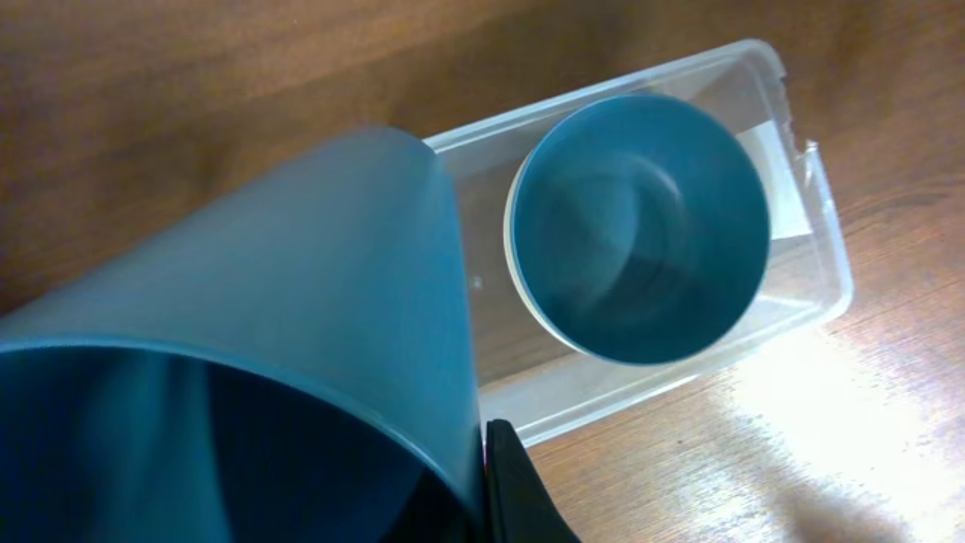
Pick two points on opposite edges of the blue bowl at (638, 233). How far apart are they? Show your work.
Real size ~ 16.6 cm
Opposite edges: (636, 95), (636, 362)
Apparent size = 362 - 95 = 267 px
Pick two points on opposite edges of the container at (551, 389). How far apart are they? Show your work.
Real size ~ 18.6 cm
Opposite edges: (589, 88), (680, 383)
Apparent size = sqrt((680 - 589)**2 + (383 - 88)**2) = 309 px
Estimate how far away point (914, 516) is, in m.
0.423
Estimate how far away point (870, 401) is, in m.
0.420
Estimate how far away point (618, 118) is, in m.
0.320
